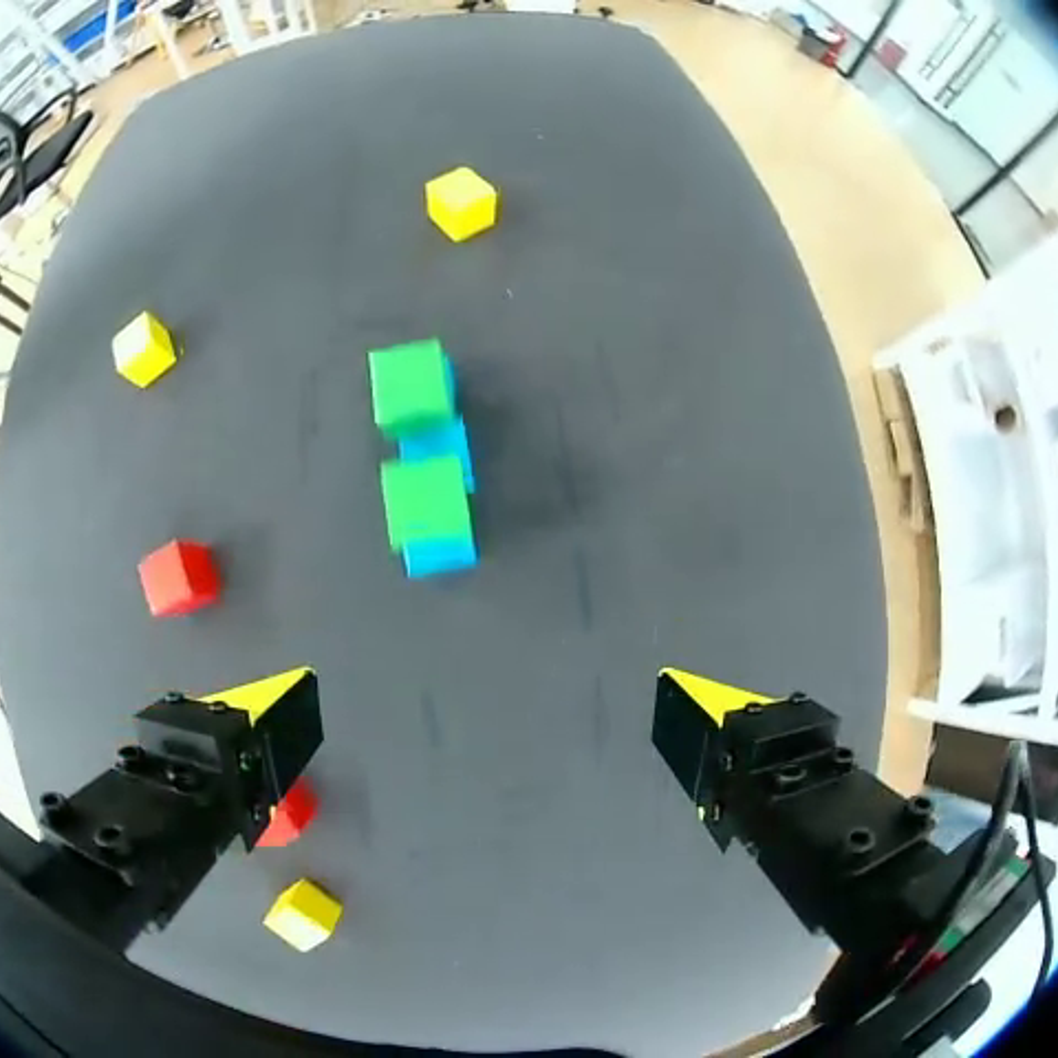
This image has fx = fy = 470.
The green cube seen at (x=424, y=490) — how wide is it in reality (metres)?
0.030

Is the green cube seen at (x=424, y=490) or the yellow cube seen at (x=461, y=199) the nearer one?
green cube

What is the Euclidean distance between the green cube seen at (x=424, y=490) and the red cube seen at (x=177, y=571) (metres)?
0.137

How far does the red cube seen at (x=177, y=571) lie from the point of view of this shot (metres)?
0.186

